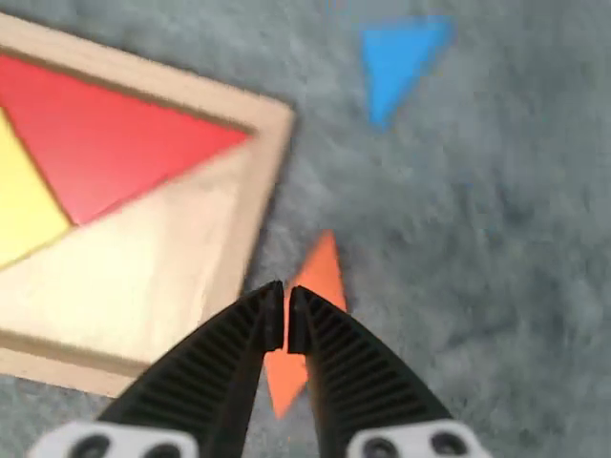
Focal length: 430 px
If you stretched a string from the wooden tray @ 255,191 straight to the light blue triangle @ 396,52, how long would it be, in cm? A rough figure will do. Approximately 7 cm
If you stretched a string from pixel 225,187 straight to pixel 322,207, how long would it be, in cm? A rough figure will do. Approximately 4 cm
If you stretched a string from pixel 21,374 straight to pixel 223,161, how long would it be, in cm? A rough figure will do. Approximately 11 cm
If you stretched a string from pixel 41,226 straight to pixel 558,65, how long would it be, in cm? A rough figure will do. Approximately 20 cm
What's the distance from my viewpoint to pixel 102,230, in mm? Approximately 165 mm
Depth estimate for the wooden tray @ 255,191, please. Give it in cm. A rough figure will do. Approximately 16 cm
